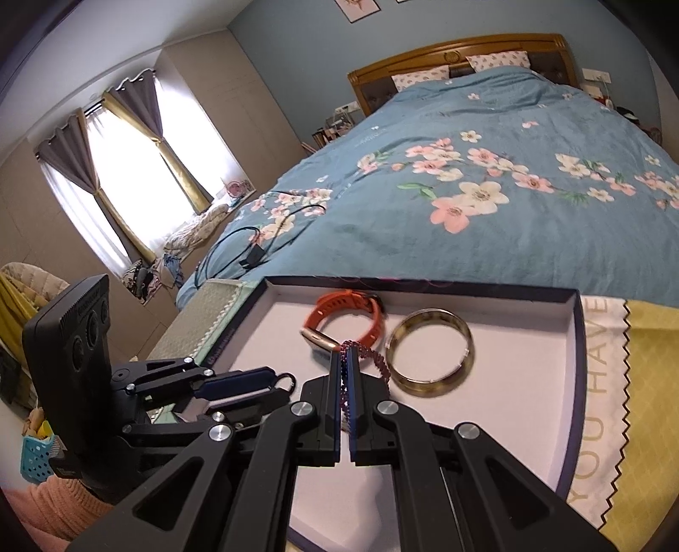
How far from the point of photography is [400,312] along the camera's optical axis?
20.5cm

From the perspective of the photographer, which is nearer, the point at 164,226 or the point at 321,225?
the point at 321,225

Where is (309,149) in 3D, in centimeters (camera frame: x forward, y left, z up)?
(255.9, 35.3, 160.3)

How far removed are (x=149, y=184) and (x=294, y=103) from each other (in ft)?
5.458

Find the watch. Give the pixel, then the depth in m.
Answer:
(352,314), 0.229 m

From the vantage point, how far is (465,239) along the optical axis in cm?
32.6

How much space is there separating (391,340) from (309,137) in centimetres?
289.0

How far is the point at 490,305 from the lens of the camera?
0.517ft

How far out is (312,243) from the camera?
48.6 cm

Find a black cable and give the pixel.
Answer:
(255,250)

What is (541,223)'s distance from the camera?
0.277m

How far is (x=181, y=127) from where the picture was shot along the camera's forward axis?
1.792m

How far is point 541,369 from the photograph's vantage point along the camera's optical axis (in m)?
0.122

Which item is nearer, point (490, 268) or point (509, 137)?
point (490, 268)

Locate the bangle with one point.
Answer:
(429, 361)

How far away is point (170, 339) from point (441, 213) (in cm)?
49.0

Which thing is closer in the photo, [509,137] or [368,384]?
[368,384]

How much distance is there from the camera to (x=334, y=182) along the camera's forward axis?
0.854m

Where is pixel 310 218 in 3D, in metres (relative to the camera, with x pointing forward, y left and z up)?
(0.728, 0.089, 0.218)

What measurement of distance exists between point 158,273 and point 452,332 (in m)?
2.176
